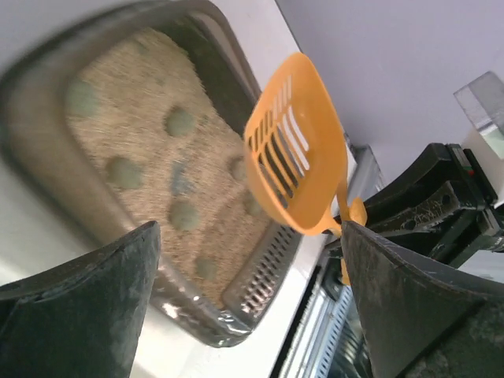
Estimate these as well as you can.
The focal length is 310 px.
Input: Can you tell me which way the gripper should slide sideways to line up with the yellow slotted scoop located at (296, 163)?
Output: right
Input: Is the litter box located at (46, 153) to the left of the parallel jaws? Reply YES or NO.
Output: YES
Input: In the direction the gripper is pointing, would moving 20 centimeters leave the fingertips short of the yellow slotted scoop located at (296, 163)? Reply YES or NO.
Output: NO
